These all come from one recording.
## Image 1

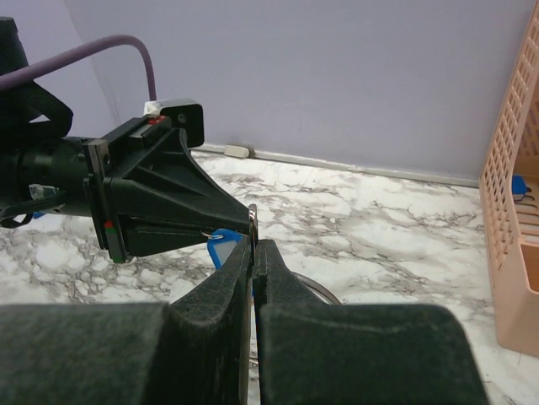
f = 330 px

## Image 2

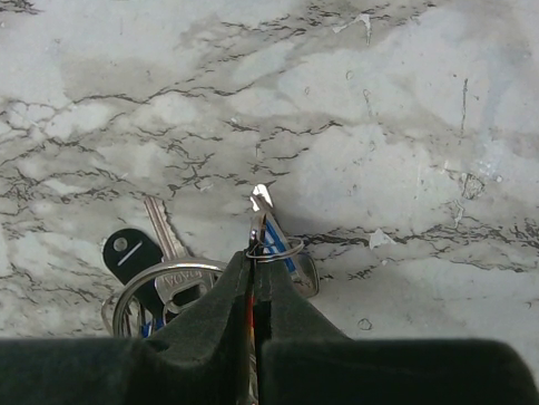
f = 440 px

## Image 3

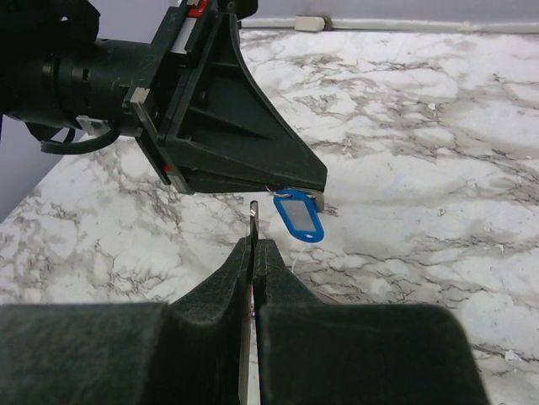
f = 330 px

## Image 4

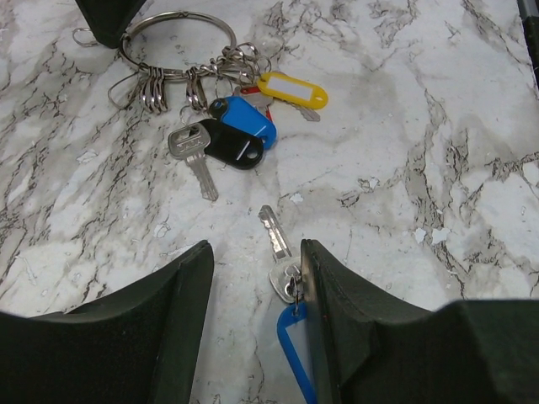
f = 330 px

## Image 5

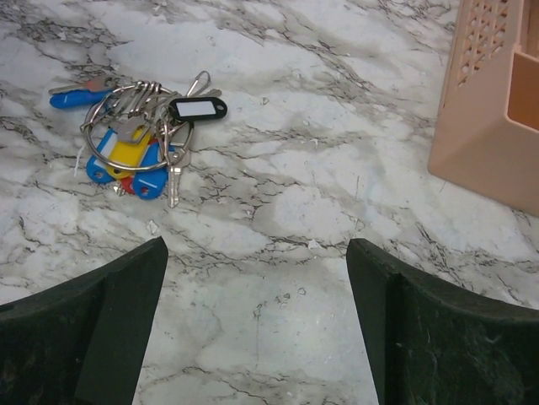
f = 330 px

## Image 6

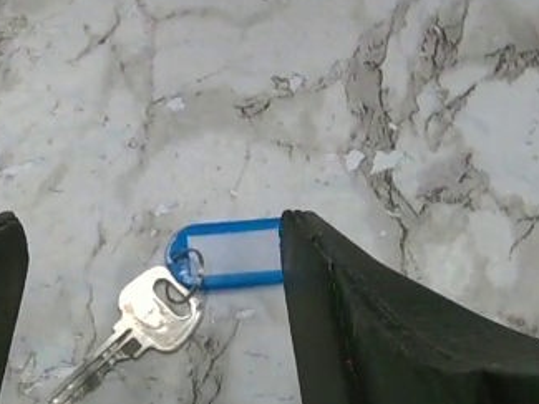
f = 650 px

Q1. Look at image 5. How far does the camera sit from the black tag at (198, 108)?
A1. roughly 270 mm

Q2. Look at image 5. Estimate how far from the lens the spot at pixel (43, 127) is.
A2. roughly 257 mm

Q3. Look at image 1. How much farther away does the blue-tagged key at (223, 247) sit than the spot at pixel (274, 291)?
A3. roughly 108 mm

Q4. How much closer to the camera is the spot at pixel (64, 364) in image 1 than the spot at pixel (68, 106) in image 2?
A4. 175 mm

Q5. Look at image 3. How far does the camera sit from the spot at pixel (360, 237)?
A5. roughly 342 mm

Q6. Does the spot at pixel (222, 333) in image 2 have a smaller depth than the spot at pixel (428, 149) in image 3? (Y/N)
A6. Y

